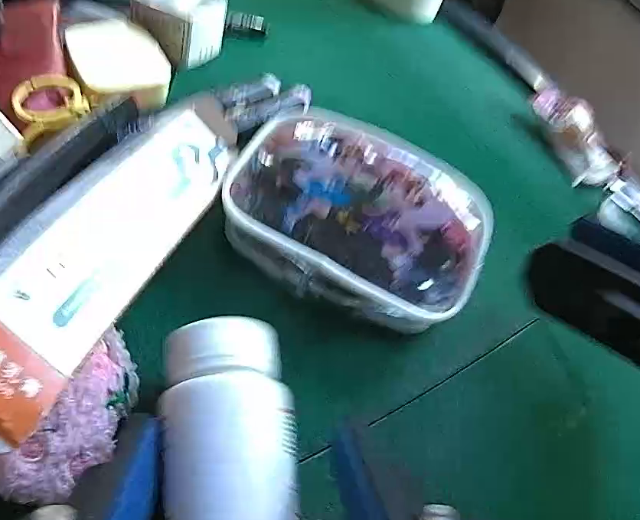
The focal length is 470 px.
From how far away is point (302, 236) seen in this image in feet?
0.585

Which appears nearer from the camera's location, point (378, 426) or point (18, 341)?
point (18, 341)

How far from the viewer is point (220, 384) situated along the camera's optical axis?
0.402 ft

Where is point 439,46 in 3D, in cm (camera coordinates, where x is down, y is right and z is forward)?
(-20.0, 11.7, 40.0)

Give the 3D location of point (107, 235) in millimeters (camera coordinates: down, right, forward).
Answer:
(-9, -64, 133)

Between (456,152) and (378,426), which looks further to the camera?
(456,152)

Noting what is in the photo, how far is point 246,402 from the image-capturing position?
0.399 ft

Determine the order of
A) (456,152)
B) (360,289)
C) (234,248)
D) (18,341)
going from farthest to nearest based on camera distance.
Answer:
1. (456,152)
2. (234,248)
3. (360,289)
4. (18,341)

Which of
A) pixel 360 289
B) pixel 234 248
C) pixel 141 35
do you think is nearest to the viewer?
pixel 360 289

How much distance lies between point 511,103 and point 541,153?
0.063 m

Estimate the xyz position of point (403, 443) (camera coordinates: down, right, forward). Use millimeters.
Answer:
(70, 34, 173)

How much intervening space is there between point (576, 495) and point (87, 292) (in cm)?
22.3

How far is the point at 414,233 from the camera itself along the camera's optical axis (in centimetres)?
18.3

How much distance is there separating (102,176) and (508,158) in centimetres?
27.5

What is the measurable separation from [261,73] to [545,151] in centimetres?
22.7

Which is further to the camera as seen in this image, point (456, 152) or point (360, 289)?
point (456, 152)

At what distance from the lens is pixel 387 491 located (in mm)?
86

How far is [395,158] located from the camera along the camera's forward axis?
196 mm

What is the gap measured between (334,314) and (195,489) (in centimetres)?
10.3

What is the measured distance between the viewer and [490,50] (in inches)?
16.66

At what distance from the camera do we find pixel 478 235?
189 mm

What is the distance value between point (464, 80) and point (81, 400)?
1.221ft

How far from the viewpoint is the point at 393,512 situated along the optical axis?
0.080 meters
